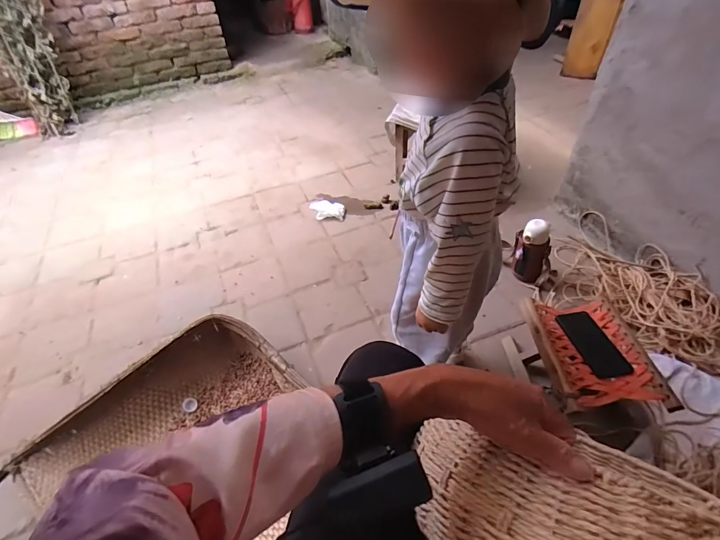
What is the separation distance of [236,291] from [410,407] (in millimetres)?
1096

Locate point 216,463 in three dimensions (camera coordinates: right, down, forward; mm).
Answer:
(-86, 115, 227)

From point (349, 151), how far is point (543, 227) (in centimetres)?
107.6

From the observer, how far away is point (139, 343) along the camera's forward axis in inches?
45.99

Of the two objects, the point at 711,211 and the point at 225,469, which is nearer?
the point at 225,469

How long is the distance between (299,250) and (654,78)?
3.839 feet

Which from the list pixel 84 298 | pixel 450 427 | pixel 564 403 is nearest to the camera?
pixel 450 427

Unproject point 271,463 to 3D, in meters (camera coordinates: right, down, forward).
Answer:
(-0.056, 0.123, 0.242)

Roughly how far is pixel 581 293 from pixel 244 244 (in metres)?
1.164

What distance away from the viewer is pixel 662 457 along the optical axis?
2.776ft

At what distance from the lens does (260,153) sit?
6.377ft

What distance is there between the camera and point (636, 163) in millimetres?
1146

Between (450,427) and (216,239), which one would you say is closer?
(450,427)

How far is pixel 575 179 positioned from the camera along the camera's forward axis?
137.0cm

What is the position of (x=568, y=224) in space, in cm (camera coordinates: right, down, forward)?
(79.8, -17.5, 145.7)

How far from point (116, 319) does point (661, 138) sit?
1.738 metres

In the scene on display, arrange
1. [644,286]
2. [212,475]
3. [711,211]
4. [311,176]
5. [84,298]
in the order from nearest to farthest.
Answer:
[212,475] → [711,211] → [644,286] → [84,298] → [311,176]

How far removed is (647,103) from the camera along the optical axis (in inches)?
41.90

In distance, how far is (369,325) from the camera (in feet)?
3.728

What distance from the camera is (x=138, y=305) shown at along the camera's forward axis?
1279mm

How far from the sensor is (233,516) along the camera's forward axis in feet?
0.729

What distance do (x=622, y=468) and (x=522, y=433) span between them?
0.314 metres

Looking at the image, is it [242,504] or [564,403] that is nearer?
[242,504]
